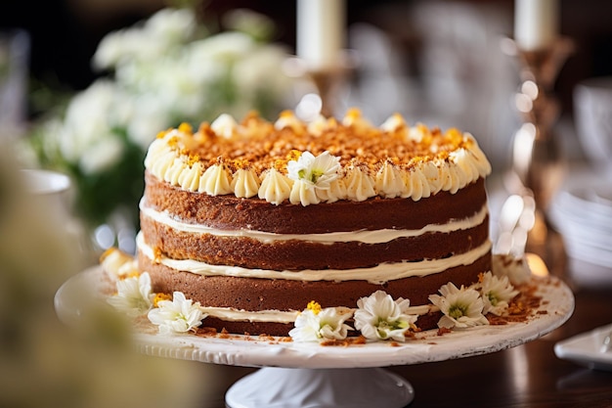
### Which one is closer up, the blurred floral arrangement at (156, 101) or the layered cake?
The layered cake

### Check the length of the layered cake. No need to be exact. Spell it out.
Eight inches

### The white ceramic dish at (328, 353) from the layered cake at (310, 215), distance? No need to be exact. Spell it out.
Four inches

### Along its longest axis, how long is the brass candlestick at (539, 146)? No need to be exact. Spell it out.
Seven inches

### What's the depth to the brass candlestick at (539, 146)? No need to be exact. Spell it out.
Forty-eight inches

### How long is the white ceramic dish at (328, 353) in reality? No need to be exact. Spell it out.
Twelve inches

